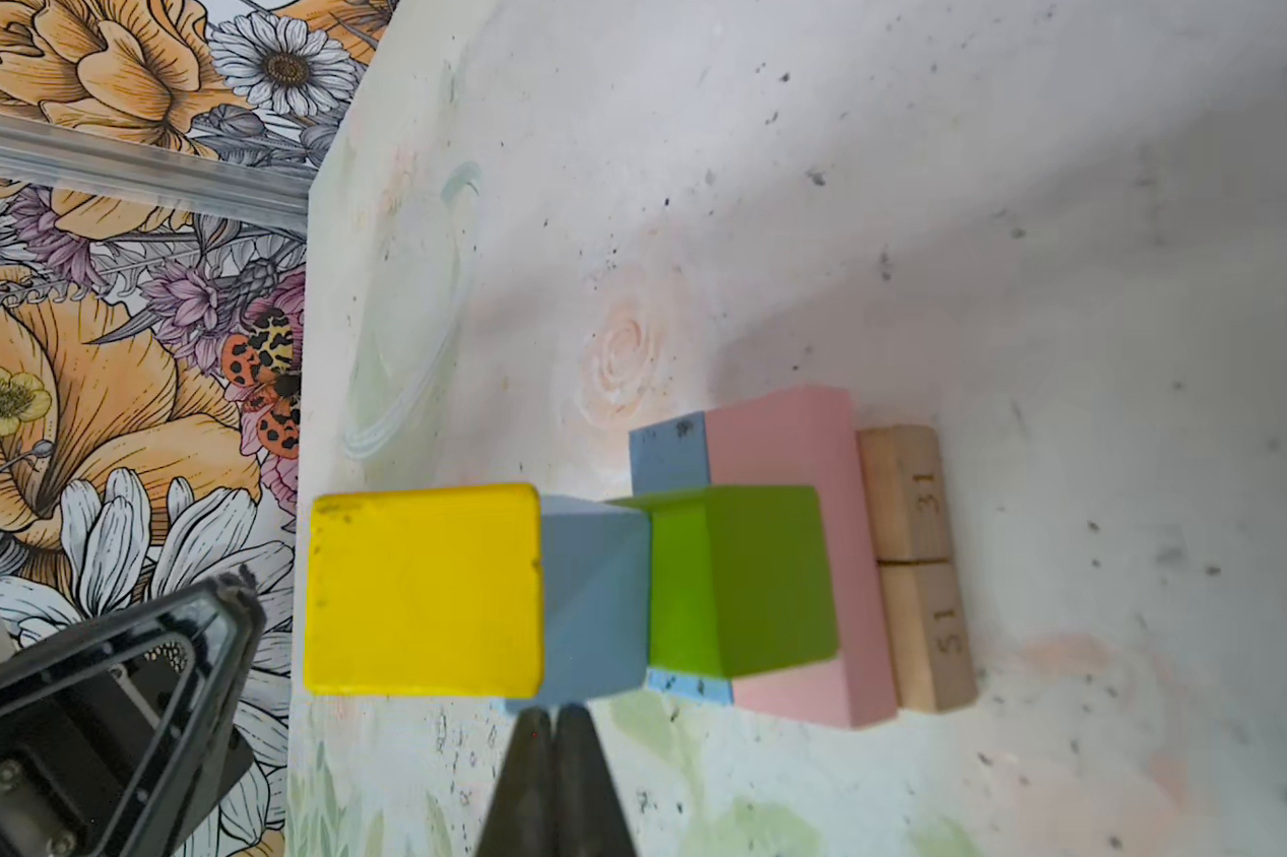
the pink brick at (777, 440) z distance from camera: 6 inches
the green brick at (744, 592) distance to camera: 5 inches
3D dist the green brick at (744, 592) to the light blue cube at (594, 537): 1 inch
